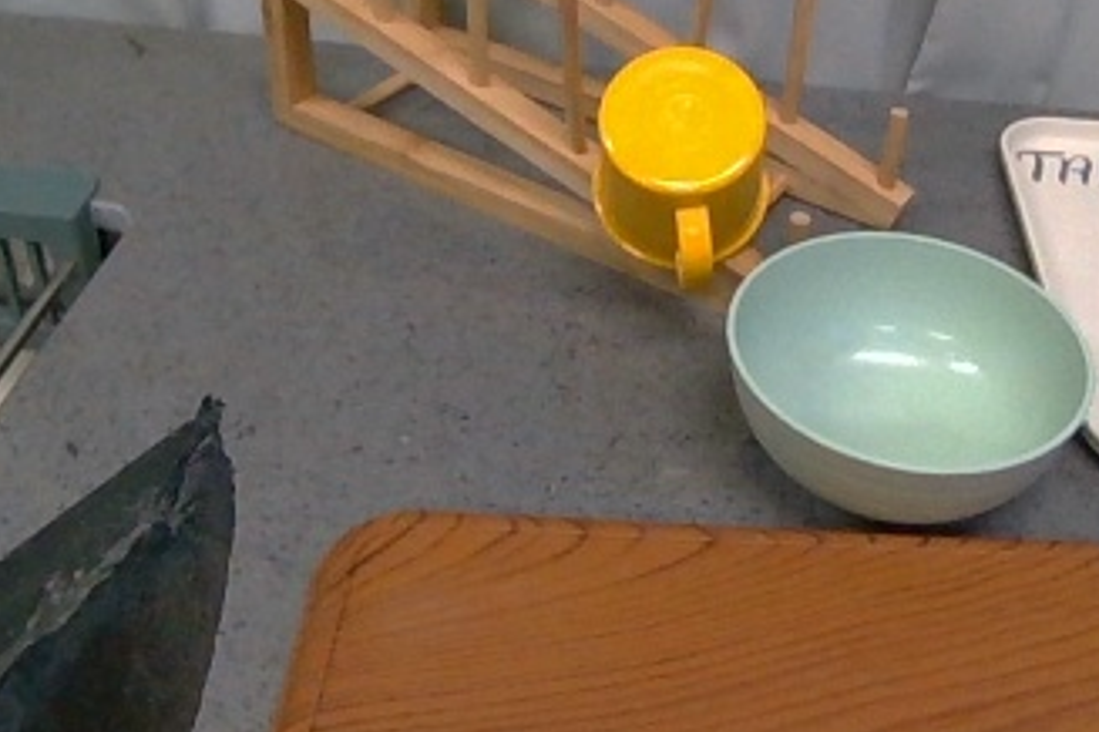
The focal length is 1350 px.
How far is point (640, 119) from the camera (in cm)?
53.0
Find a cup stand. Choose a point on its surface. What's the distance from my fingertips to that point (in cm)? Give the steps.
Where the fingertips would meet: pixel (793, 468), depth ≈ 10.2 cm
Cup stand: pixel (542, 119), depth ≈ 62.3 cm
Forward = object depth - fingertip depth = 62.3 - 10.2 = 52.1 cm
Right of the fingertips ≈ -6.3 cm
Down from the fingertips ≈ -6.7 cm
Total distance = √(forward² + right² + down²) = √(52.1² + (-6.3)² + (-6.7)²) = 52.9 cm
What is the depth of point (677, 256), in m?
0.536
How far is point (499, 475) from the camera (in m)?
0.507
